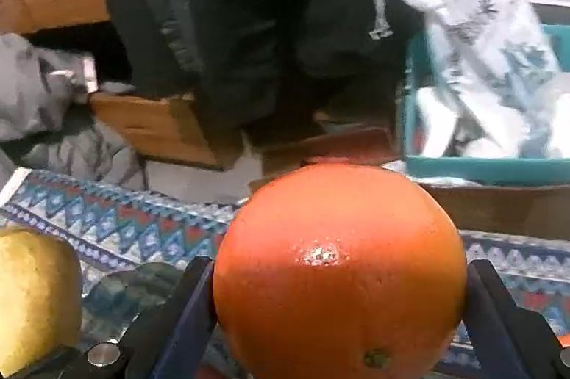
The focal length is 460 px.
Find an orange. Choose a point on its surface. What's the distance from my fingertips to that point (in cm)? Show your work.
Where the fingertips would meet: at (343, 278), depth ≈ 12.9 cm
Orange: at (340, 280), depth ≈ 9.1 cm
Forward = object depth - fingertip depth = 9.1 - 12.9 = -3.8 cm
Right of the fingertips ≈ -0.1 cm
Down from the fingertips ≈ -1.0 cm
Total distance = sqrt(forward^2 + right^2 + down^2) = sqrt((-3.8)^2 + (-0.1)^2 + (-1.0)^2) = 3.9 cm
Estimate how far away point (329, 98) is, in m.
0.963
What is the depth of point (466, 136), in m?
0.593
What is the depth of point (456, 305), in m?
0.098
